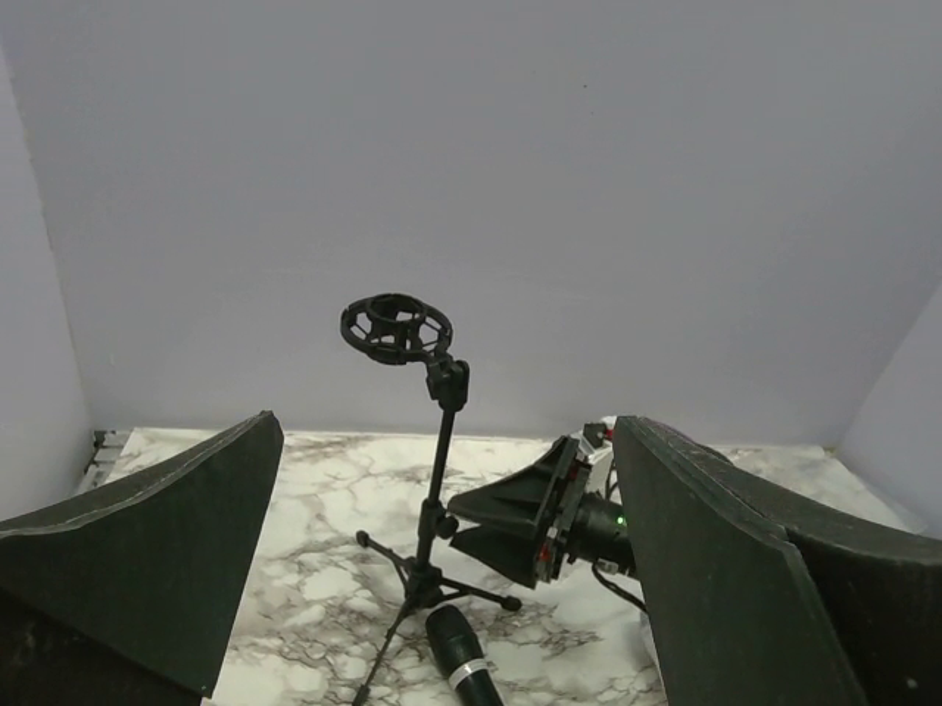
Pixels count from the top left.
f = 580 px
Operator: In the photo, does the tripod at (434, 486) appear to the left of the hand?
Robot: yep
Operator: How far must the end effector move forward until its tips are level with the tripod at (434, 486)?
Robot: That'd be 153 millimetres.
